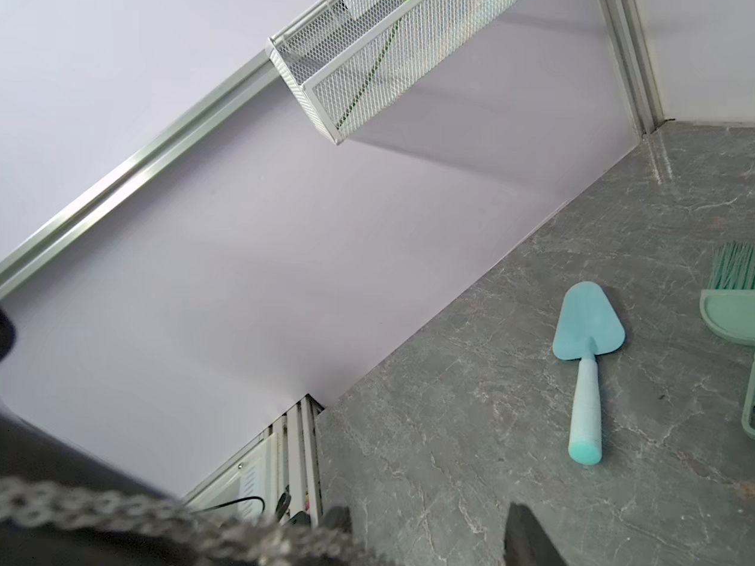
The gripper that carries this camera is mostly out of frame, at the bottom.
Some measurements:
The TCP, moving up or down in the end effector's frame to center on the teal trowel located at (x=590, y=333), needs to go 13 centimeters down.
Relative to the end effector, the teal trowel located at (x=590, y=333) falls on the right.
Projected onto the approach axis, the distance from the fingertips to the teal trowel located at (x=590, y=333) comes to 30 centimeters.
